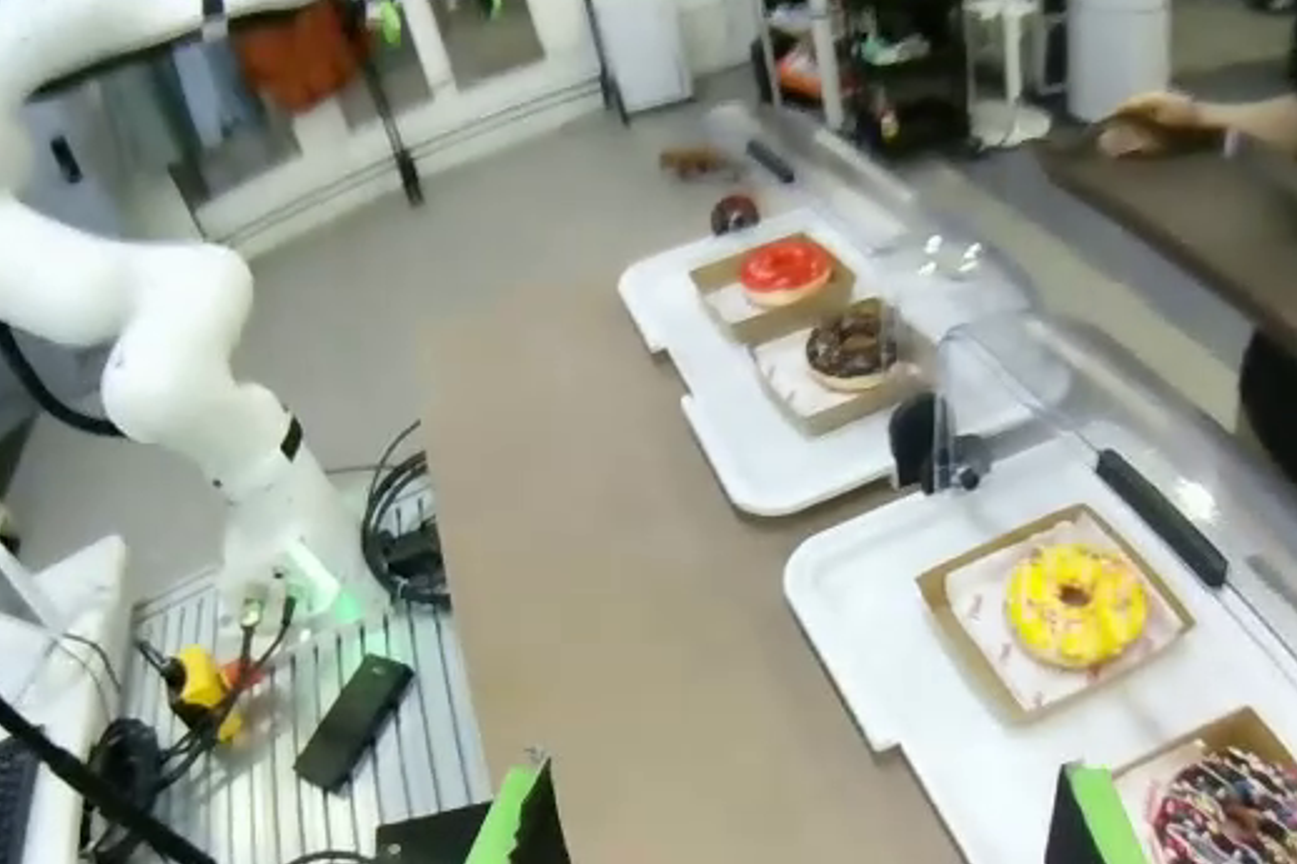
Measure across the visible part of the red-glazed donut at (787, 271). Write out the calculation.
True size ≈ 9.1 cm
Opposite edges: (745, 287), (826, 255)
Size in the image = √((826 − 745)² + (287 − 255)²) = 87 px
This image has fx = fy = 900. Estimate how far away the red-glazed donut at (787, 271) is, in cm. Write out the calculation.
Distance from the camera = focal length × true size ÷ size in the image = 900 × 9.1 ÷ 87 = 94.1 cm
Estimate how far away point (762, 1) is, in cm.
334.4
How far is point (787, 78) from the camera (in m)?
3.323
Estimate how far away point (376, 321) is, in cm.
300.4
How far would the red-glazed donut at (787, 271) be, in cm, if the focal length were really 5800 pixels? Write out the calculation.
Distance from the camera = focal length × true size ÷ size in the image = 5800 × 9.1 ÷ 87 = 606.7 cm
